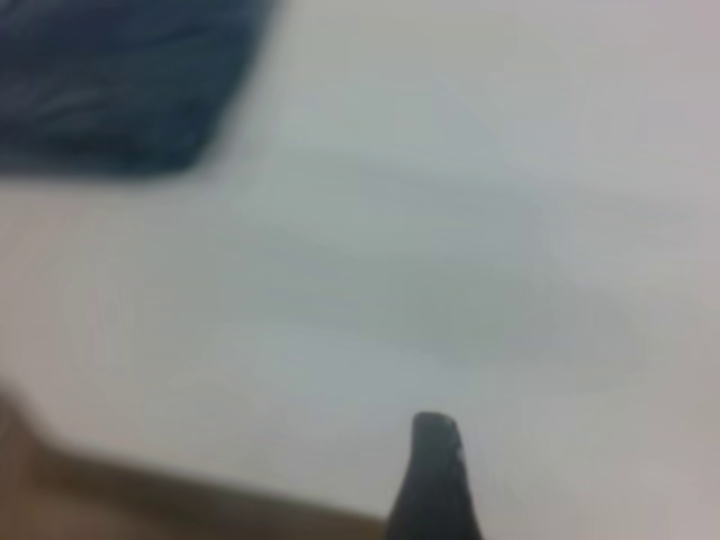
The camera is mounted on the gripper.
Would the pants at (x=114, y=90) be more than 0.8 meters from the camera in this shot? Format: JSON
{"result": false}

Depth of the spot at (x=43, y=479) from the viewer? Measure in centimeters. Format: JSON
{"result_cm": 38.9}

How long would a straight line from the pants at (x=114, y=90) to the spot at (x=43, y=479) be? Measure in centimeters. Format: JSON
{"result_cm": 26.7}

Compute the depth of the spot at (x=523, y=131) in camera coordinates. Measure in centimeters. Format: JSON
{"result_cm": 46.1}

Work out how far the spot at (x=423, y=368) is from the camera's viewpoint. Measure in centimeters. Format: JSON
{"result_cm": 40.2}

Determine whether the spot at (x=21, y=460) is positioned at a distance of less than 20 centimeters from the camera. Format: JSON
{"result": false}

